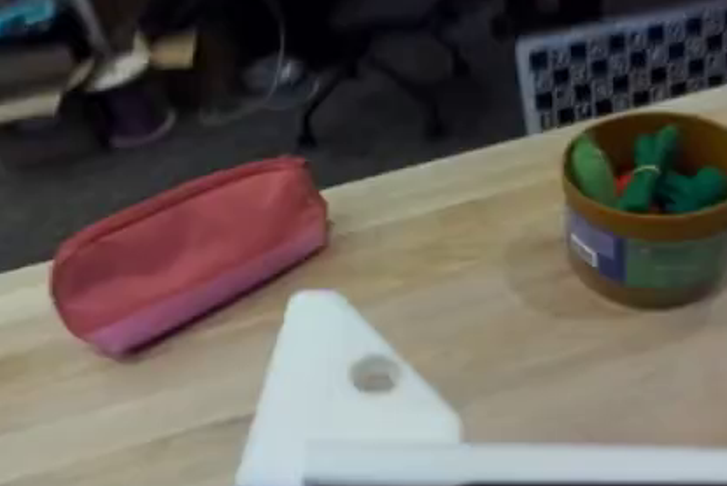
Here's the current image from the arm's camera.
What would you say the width of the pink pouch at pixel (x=186, y=251) is in mm? A rough figure will do. Return JSON.
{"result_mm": 112}
Depth reading at the bucket at pixel (x=659, y=253) in mm? A rough figure will do. Return JSON.
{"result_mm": 443}
What's the camera's distance to the pink pouch at pixel (x=186, y=251) in mm? A rough figure will do. Return JSON.
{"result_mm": 553}
If I drew a straight line from the bucket at pixel (x=659, y=253) to the pink pouch at pixel (x=186, y=251), how long would it be in mm? A rough figure will do. Return JSON.
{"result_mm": 390}
